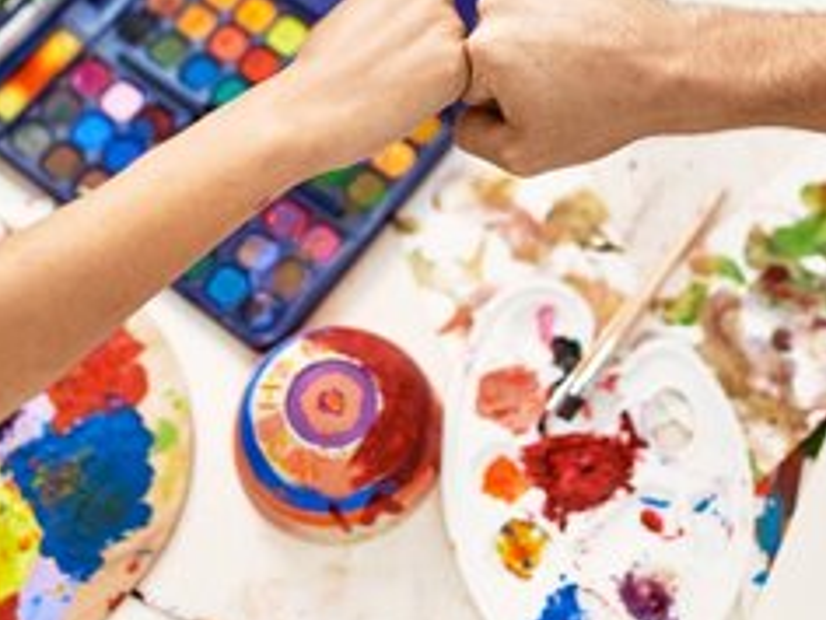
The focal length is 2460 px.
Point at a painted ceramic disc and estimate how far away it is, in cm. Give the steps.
Pixel: (337, 436)
Endpoints: (302, 530), (372, 334)
Size in pixels = √((372 - 302)² + (530 - 334)²) = 208 px
Actual size ≈ 12.3 cm
Distance from the camera = focal length · actual size / size in pixels = 2460 · 12.3 / 208 = 145.5 cm
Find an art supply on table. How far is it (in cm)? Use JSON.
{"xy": [201, 61], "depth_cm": 156.8}
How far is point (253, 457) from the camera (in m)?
1.454
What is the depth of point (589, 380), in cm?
148.4
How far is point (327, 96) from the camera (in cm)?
148.0
